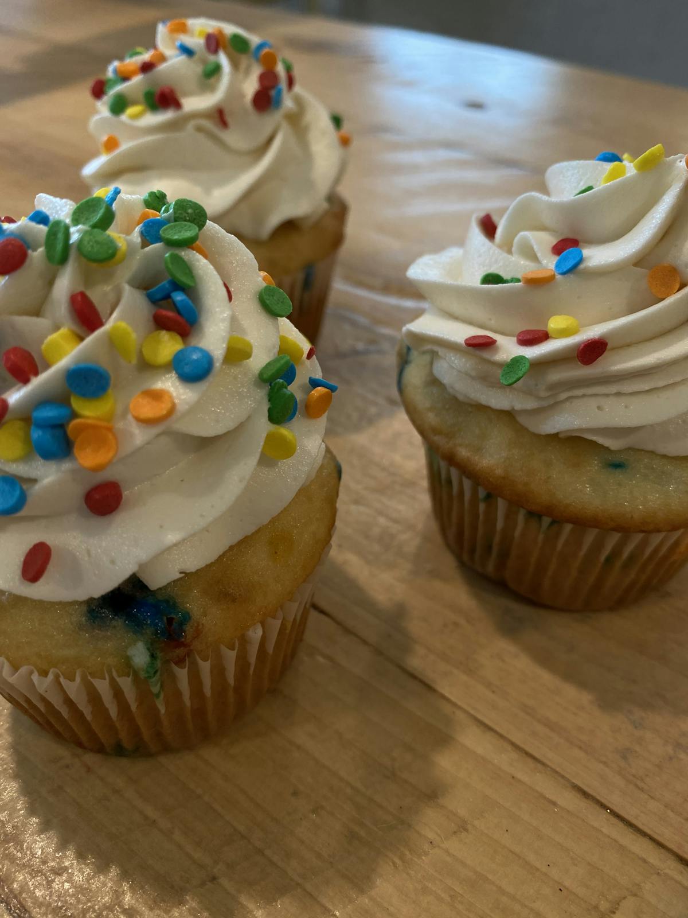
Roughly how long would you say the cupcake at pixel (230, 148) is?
3.0 inches
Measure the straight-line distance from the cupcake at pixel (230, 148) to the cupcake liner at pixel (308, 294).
1.8 inches
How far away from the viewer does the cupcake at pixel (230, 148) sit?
13.2 inches
